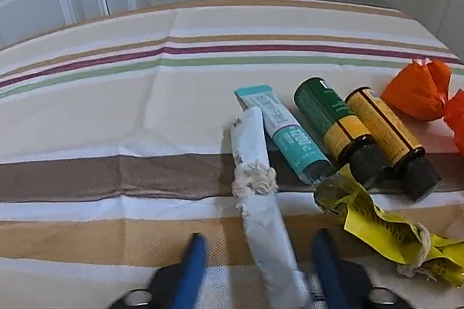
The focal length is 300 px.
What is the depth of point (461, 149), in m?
0.145
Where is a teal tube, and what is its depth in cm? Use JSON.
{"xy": [289, 140], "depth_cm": 14.8}
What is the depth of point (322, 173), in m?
0.138
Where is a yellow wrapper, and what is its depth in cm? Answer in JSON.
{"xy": [395, 229], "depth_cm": 11.0}
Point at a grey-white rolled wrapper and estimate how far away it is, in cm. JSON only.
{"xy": [262, 209], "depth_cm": 12.1}
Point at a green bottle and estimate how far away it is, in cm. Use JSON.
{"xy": [328, 122], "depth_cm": 15.1}
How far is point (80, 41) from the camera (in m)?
0.253
